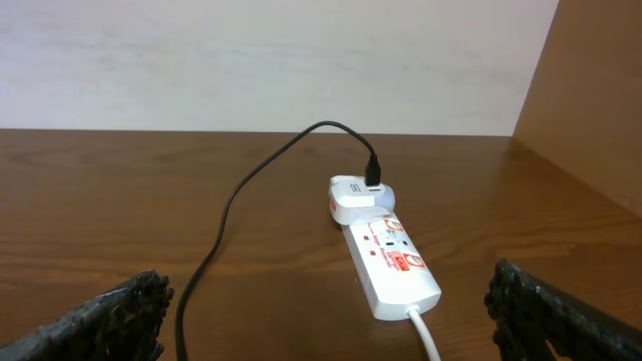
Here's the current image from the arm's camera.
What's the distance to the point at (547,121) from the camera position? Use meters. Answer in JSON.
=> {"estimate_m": 0.611}
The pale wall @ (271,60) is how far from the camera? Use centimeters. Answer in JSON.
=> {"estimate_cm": 54.8}
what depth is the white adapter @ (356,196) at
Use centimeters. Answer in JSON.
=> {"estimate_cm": 35.1}
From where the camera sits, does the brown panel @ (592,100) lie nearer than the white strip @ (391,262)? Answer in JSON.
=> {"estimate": false}
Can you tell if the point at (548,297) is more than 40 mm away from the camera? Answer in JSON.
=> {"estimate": true}
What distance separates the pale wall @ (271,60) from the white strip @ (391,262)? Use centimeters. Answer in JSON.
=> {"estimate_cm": 39.5}
